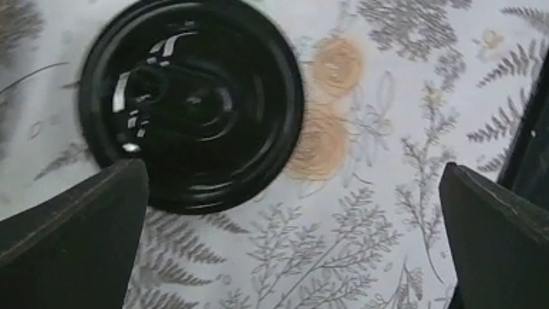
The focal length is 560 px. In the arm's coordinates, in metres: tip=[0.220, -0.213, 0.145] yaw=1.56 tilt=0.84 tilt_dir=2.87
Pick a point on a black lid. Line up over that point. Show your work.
Black lid: at (191, 90)
Where the gripper would land: (235, 135)
Error right in the picture ≈ -0.018 m
Error up in the picture ≈ 0.019 m
Picture right, in the arm's axes = (cos(yaw), sin(yaw)) = (cos(1.56), sin(1.56)) = (0.011, 1.000)
Picture up, in the arm's axes = (-sin(yaw), cos(yaw)) = (-1.000, 0.011)
Move = error right × picture right + error up × picture up = -0.018 × (0.011, 1.000) + 0.019 × (-1.000, 0.011) = (-0.019, -0.018) m
Target = tip + move = (0.220, -0.213) + (-0.019, -0.018) = (0.201, -0.231) m
Length of the move = √((-0.019)² + (-0.018)²) = 0.026 m
Lined up before the move (within 0.02 m)? 0.026 ≥ 0.02, so no
